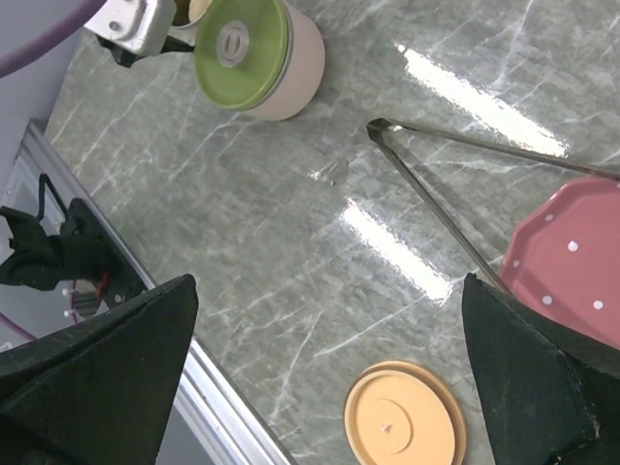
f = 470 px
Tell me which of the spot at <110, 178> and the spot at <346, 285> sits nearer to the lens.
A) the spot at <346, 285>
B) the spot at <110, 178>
A

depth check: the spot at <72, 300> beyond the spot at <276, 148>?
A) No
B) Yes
B

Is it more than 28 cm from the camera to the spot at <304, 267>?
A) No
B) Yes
B

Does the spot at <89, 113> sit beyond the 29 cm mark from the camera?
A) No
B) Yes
B

